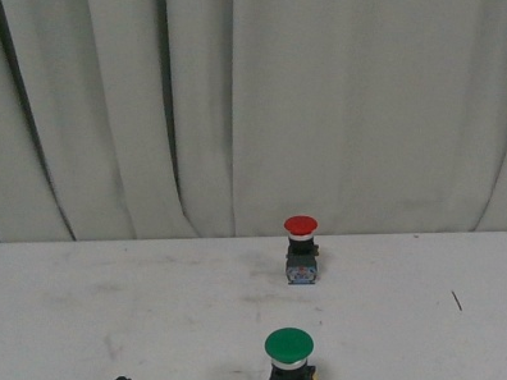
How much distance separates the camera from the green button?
394 mm
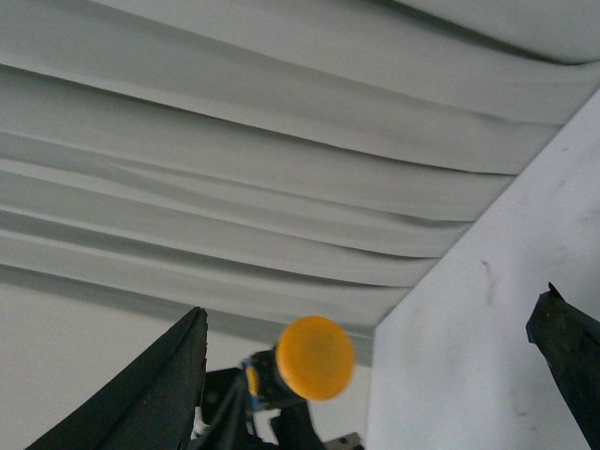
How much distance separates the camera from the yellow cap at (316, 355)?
184 mm
